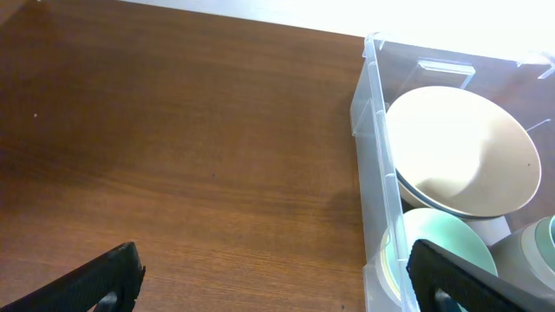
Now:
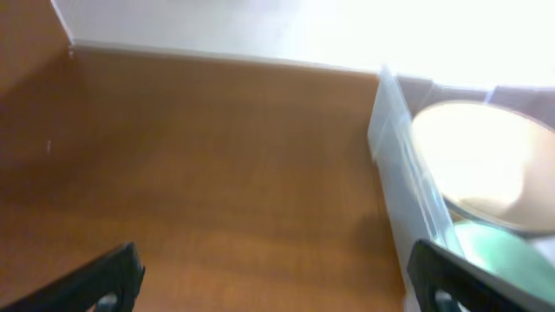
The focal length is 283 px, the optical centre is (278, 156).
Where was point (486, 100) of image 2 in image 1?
[463, 86]
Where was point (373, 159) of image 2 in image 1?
[353, 133]
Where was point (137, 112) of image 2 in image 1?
[121, 76]
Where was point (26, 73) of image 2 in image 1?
out of view
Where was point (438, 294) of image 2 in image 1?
on the gripper
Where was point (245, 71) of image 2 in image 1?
[232, 30]
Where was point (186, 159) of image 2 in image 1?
[174, 130]
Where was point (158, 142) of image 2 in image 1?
[145, 111]
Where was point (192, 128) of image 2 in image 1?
[179, 97]
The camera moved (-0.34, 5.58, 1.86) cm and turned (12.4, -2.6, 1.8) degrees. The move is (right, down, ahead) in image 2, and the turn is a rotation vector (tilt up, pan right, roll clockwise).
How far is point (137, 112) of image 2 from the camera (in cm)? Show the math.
Match in image 1: (121, 76)
Lens distortion: small
Corrected for the turn = (121, 76) rotated by (-12.4, 2.6, -1.8) degrees = (141, 145)
Parallax in y = 145 - 112 = 33 px
Pixels from centre = 145 - 156 = -11 px
Depth = (focal length * move down - pixels from centre * move ahead) / parallax = (283 * 5.58 - (-11) * 1.86) / 33 = (1579.14 - (-20.46)) / 33 = 1599.6 / 33 = 48.5 cm
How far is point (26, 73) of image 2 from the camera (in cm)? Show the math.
Match in image 1: out of view, so can't triangulate
Estimated depth: about 55.1 cm
